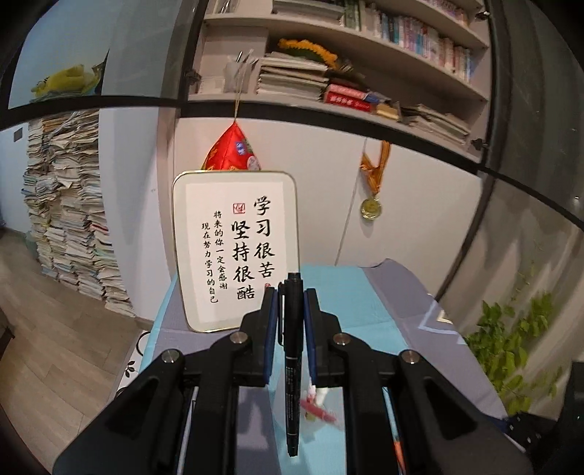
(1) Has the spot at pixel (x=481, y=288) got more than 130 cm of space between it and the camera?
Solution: no
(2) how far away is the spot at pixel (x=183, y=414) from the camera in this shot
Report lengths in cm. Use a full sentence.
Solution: The spot at pixel (x=183, y=414) is at a depth of 5.0 cm.
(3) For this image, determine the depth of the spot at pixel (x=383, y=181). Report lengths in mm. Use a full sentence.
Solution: Looking through the camera, the spot at pixel (x=383, y=181) is about 601 mm away.
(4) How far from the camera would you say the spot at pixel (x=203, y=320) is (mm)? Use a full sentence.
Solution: From the lens, the spot at pixel (x=203, y=320) is about 308 mm away.
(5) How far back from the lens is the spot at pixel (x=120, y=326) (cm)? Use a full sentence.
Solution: The camera is separated from the spot at pixel (x=120, y=326) by 74.9 cm.
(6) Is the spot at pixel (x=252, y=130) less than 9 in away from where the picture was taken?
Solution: no
